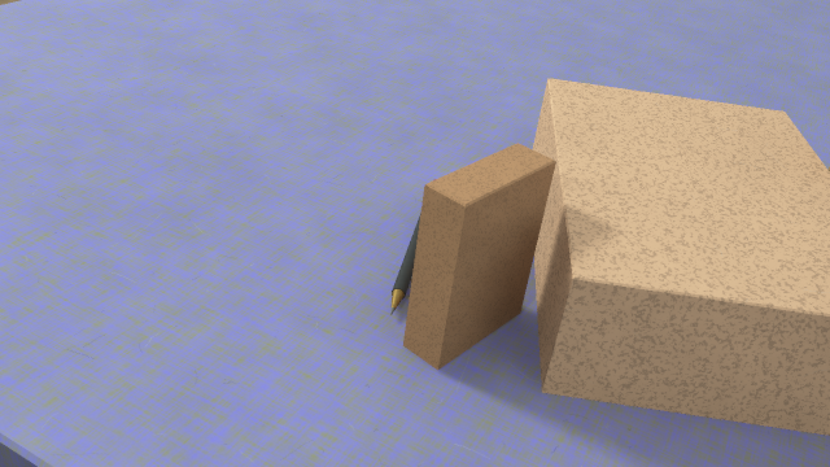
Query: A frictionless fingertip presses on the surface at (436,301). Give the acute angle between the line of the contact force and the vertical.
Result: 90 degrees
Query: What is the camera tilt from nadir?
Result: 57 degrees
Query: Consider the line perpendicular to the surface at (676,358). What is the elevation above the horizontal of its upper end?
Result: 0 degrees
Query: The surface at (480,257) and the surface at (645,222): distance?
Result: 8.0 centimetres
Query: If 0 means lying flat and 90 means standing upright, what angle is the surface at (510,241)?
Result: 90 degrees
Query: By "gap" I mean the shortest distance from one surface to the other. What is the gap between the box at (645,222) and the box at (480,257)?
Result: 0.8 centimetres
